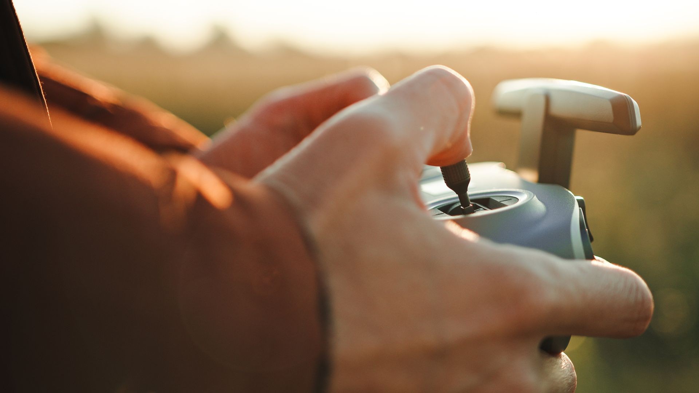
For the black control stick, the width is 1 centimetre.
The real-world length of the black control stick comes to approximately 2 centimetres.
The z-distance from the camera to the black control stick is 27 centimetres.
